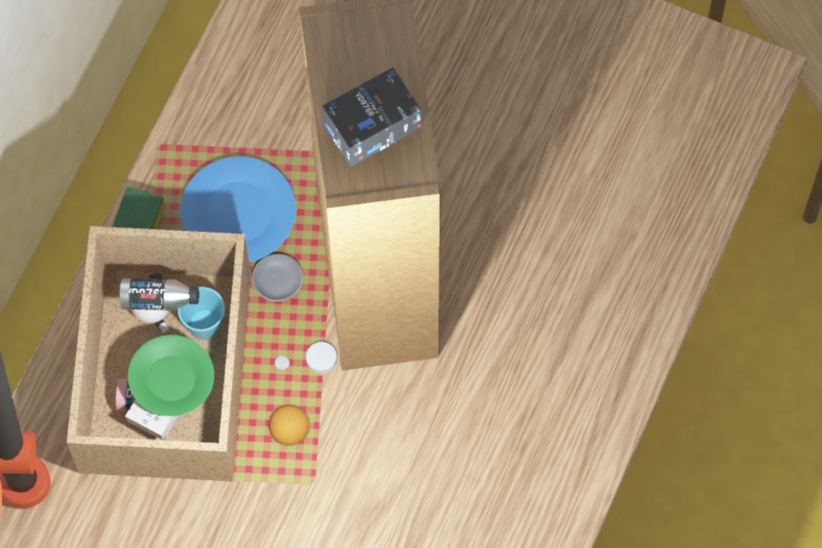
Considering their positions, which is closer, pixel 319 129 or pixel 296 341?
pixel 319 129

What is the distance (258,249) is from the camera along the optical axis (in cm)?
489.0

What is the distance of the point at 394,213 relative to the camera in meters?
4.195

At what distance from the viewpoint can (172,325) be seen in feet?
15.912

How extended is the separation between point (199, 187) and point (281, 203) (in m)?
0.145

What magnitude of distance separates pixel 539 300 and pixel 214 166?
2.022ft

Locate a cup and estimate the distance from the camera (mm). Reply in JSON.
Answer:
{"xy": [204, 314], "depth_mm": 4852}

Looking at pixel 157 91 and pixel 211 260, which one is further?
pixel 157 91

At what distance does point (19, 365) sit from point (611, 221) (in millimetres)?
1266

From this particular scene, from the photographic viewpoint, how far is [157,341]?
4.727 m

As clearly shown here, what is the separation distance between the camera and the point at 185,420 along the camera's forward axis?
4.789 m

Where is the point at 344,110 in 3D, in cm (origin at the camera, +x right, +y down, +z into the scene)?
(-9.7, -23.9, 412.4)

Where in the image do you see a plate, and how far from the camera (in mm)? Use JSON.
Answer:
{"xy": [241, 203], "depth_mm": 4929}

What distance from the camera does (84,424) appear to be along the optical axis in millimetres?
4701

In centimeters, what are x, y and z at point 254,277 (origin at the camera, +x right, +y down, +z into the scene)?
(-26.9, 0.7, 486.8)

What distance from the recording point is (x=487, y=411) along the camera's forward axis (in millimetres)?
4794

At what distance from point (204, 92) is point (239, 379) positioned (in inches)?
21.98

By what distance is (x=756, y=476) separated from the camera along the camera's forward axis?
5.382 m

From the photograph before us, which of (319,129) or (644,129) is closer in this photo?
(319,129)
